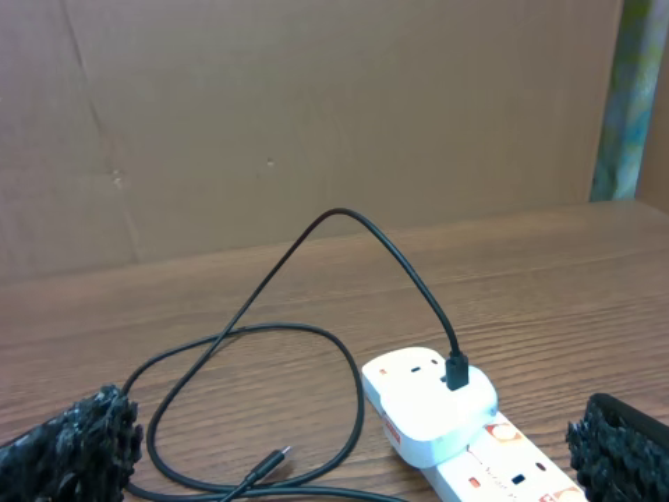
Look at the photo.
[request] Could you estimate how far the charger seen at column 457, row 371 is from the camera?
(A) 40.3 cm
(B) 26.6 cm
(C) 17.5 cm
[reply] B
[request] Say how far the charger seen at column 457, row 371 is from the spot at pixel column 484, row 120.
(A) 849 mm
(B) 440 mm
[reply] B
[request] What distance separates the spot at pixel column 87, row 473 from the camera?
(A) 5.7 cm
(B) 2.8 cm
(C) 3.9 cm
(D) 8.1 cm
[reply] D
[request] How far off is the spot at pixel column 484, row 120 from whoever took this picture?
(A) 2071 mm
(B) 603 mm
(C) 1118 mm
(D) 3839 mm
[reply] B
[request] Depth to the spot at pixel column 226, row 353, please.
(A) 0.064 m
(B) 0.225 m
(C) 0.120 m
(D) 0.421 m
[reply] D
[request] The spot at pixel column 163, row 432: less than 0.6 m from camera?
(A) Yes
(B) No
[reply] A
